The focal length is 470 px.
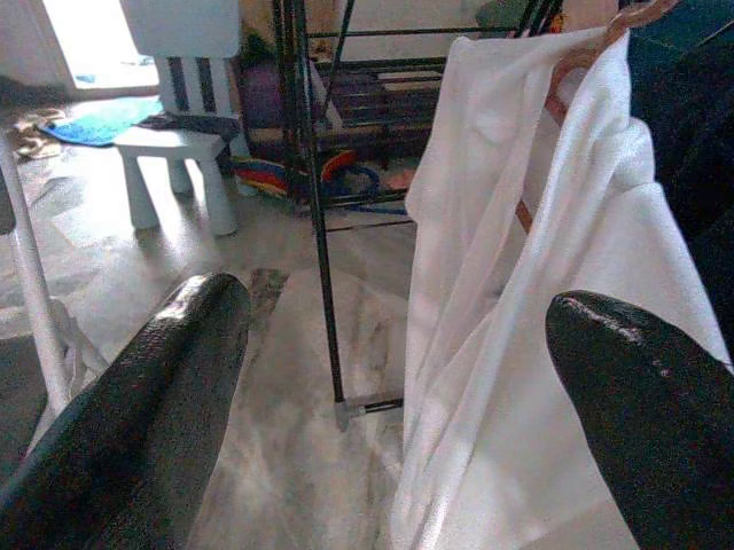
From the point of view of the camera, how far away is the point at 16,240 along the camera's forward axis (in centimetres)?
46.6

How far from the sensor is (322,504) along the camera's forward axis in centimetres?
82.1

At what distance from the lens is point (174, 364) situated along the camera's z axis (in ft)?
0.22

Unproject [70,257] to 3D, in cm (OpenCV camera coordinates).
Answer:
(-83.7, -5.2, 128.8)

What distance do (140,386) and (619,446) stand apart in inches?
2.95

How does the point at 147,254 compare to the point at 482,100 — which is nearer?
the point at 482,100

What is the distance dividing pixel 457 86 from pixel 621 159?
15.6 centimetres

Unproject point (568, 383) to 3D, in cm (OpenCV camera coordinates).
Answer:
(4.0, 2.2, 9.5)

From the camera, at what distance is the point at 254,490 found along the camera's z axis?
835mm

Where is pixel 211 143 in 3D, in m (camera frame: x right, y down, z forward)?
(-0.432, -0.357, 1.255)

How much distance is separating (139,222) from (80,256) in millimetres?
184

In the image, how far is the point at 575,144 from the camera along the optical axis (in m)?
0.22

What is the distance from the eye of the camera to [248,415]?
37.13 inches

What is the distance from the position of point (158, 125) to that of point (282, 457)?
39.41 inches

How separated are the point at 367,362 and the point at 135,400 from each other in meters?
1.01

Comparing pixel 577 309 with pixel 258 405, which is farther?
pixel 258 405

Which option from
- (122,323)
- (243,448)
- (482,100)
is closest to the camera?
(482,100)

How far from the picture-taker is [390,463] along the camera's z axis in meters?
0.88

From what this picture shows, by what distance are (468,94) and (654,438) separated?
0.932 ft

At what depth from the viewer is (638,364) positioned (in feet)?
0.24

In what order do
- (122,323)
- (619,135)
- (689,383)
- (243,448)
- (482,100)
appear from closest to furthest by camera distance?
(689,383) → (619,135) → (482,100) → (243,448) → (122,323)

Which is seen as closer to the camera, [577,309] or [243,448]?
[577,309]

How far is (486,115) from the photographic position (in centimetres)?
30.5
